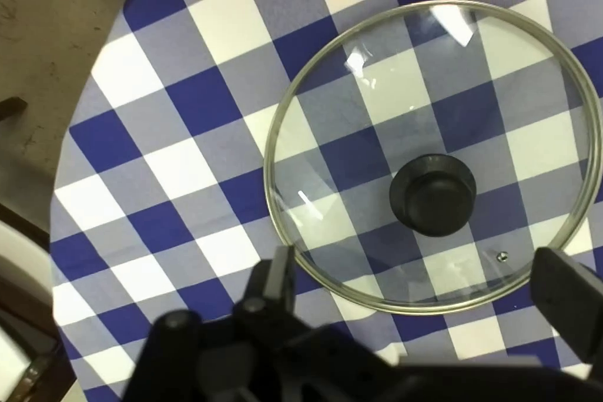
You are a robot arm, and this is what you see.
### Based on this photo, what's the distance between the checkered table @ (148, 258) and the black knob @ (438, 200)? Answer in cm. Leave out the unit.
25.6

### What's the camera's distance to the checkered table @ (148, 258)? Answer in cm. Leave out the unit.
37.9

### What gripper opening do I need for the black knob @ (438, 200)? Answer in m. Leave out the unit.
0.055

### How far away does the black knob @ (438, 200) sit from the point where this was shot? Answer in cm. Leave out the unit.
27.4

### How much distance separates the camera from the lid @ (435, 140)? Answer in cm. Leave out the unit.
31.4

